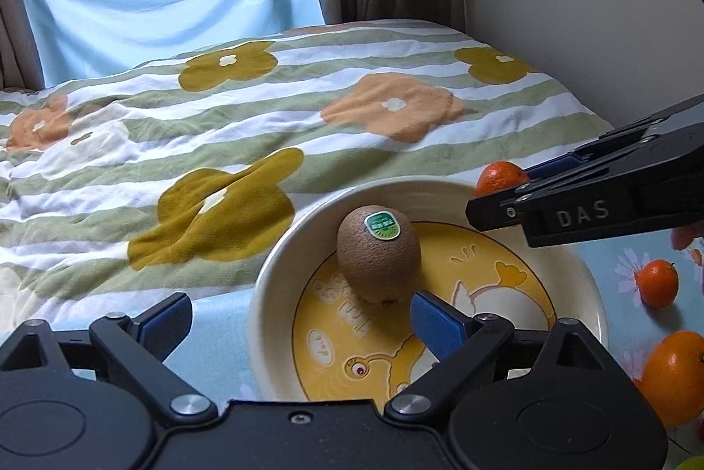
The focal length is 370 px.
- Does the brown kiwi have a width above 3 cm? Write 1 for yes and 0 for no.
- 1
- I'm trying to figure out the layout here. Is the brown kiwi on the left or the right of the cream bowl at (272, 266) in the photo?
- Right
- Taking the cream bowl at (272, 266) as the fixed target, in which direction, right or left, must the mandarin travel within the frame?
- Left
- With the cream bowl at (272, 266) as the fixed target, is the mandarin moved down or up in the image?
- Down
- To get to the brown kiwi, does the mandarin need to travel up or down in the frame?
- Down
